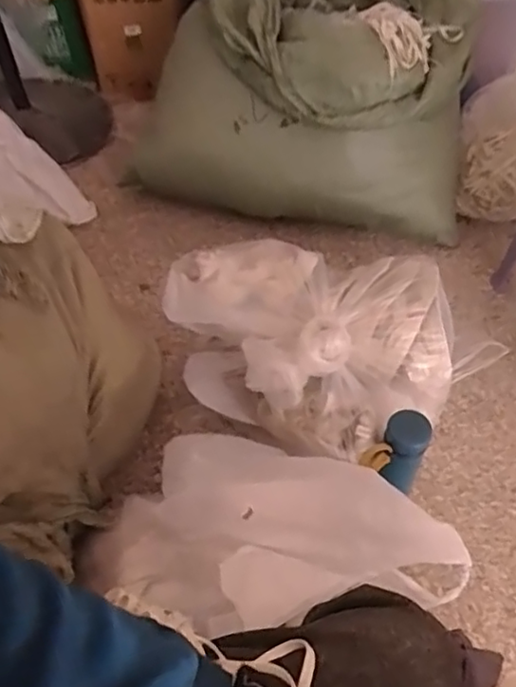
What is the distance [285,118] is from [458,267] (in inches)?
18.26

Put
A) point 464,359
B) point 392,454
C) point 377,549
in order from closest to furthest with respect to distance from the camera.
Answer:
point 377,549 < point 392,454 < point 464,359

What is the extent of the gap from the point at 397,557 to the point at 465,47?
39.78 inches

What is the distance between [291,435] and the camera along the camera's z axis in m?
0.940

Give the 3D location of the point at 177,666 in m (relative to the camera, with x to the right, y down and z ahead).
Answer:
(-0.042, 0.172, 0.315)

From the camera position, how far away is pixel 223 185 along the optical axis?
4.538ft

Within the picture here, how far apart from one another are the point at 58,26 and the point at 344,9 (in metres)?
0.713

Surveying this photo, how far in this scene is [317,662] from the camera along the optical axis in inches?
15.97

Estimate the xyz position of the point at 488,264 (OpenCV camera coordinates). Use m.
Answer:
(0.508, -0.170, 1.308)

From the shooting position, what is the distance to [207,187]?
140.1 centimetres

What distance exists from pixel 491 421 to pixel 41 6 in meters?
1.339

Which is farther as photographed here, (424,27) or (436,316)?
(424,27)

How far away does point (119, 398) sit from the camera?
2.873 feet

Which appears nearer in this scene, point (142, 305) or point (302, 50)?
point (302, 50)

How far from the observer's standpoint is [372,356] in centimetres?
90.6

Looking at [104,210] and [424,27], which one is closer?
[424,27]

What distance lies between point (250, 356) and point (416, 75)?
666mm

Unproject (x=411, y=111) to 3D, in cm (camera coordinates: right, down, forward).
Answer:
(29.5, -43.4, 118.0)

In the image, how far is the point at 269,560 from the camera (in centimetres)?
66.7

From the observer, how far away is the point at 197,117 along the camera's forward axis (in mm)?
1370

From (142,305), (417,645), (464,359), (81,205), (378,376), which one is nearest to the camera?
(417,645)

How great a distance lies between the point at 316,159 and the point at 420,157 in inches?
8.18

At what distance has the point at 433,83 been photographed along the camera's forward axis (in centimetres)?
117.2
